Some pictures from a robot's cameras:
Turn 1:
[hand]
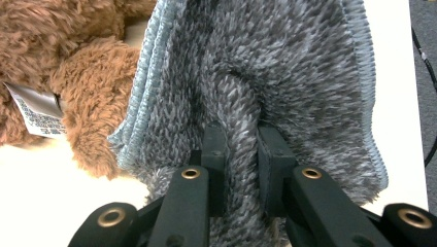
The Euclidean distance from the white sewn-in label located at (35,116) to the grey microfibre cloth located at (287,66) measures 193mm.
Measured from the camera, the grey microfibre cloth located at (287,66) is 90mm away.
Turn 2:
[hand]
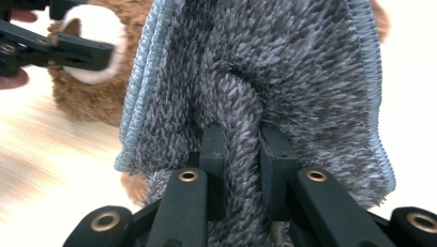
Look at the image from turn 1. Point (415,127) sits 161mm from the camera.
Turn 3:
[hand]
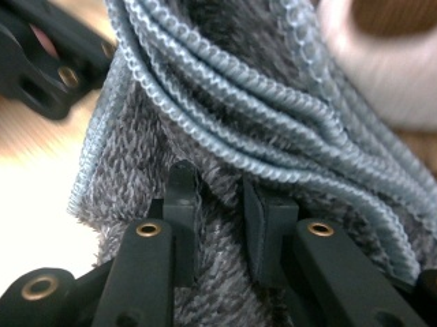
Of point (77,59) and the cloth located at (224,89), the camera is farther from point (77,59).
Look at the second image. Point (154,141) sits 103mm from the camera.
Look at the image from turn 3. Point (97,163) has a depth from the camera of 92mm.
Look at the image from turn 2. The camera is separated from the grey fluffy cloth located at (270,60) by 88mm.
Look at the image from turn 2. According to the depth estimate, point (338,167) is 102mm from the camera.
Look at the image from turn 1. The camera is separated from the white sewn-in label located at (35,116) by 175mm.
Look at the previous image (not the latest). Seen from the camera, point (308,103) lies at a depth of 90mm.
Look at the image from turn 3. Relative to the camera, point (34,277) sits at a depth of 57mm.
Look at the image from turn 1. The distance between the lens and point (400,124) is 164mm.
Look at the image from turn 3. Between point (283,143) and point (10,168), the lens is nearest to point (283,143).
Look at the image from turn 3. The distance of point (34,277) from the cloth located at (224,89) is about 58mm.
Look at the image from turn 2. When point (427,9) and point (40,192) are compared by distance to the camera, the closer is point (40,192).
